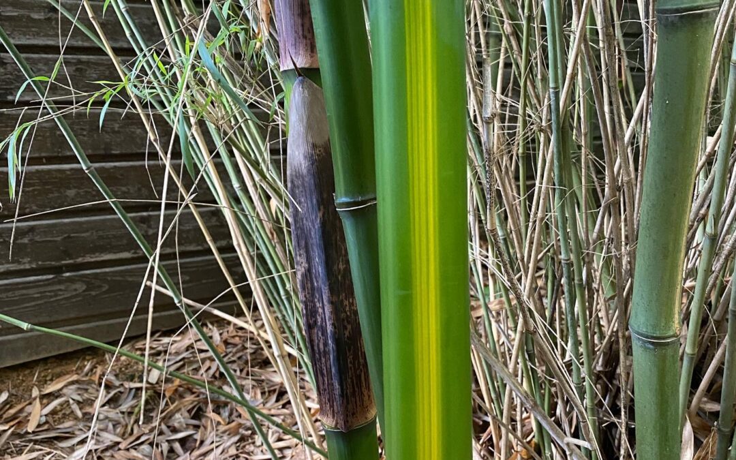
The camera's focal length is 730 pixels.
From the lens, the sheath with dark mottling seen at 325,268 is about 50.3 centimeters away.
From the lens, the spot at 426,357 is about 38.1 centimeters away.
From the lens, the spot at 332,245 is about 50.2 centimeters away.
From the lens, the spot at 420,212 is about 36.6 centimeters away.
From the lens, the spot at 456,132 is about 36.0 centimeters away.
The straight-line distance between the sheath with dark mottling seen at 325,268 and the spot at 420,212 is 15.2 centimeters.
